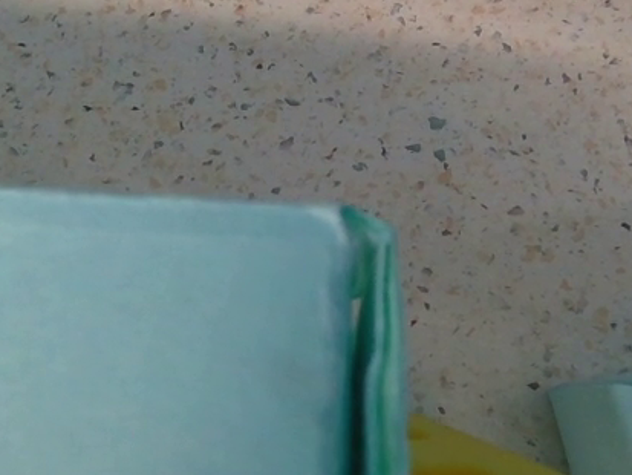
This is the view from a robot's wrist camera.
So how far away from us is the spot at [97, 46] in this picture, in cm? The spot at [97, 46] has a depth from the camera of 16.5 cm.
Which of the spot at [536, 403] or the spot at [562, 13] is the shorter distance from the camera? Comparing how far the spot at [536, 403] and the spot at [562, 13] are from the camera, the nearer is the spot at [536, 403].
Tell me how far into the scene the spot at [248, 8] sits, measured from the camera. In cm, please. In this image, the depth of the spot at [248, 8] is roughly 16.5 cm.
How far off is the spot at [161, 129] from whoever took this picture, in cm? The spot at [161, 129] sits 15.6 cm from the camera.
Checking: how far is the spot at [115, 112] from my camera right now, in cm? The spot at [115, 112] appears at a camera distance of 15.9 cm.
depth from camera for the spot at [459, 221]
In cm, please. In this image, the depth of the spot at [459, 221] is roughly 14.3 cm.
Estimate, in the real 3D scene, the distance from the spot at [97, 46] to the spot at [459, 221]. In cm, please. The distance of the spot at [97, 46] from the spot at [459, 221] is about 11.0 cm.
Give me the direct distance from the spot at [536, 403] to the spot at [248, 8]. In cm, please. From the spot at [536, 403] to the spot at [248, 8] it is 12.5 cm.
